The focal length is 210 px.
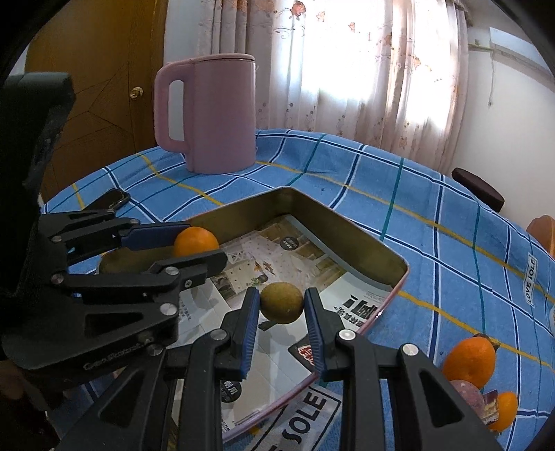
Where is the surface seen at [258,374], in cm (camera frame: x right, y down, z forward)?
(-1.4, 8.7, 11.7)

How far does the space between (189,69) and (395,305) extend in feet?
1.346

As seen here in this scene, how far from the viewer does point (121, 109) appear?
0.609 metres

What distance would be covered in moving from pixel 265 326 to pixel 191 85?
352mm

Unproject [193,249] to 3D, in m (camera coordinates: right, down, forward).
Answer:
(-0.057, 0.007, 0.133)

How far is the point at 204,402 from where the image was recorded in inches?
1.72

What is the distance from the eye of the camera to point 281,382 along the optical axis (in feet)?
0.373

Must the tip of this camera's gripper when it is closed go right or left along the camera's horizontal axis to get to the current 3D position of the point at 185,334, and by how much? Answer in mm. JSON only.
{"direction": "left", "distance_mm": 70}

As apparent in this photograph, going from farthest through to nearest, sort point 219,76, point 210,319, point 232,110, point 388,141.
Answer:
point 388,141 → point 232,110 → point 219,76 → point 210,319

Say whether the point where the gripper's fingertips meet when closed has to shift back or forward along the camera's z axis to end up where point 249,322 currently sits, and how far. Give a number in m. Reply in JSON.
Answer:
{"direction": "back", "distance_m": 0.044}

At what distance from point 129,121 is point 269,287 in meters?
1.037

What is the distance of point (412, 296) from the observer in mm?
169

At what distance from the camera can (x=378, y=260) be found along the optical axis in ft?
0.524

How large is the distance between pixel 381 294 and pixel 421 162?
199.2 centimetres

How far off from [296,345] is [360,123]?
1365 millimetres

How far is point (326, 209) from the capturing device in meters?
0.191

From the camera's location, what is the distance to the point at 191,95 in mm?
267

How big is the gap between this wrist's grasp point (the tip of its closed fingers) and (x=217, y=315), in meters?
0.056

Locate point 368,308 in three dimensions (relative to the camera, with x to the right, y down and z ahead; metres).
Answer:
(0.070, 0.055, 0.152)

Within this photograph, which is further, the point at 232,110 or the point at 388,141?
the point at 388,141

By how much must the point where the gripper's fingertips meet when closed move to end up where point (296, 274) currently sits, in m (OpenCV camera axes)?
(0.013, -0.005, 0.057)

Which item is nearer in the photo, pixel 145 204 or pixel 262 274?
pixel 262 274

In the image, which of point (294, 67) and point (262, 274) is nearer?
point (262, 274)

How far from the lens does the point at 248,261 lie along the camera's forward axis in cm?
19.5

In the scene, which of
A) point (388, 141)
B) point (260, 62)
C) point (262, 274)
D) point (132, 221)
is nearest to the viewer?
point (132, 221)

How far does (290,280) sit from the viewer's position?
18.0 centimetres

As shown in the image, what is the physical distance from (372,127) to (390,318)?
4.298 feet
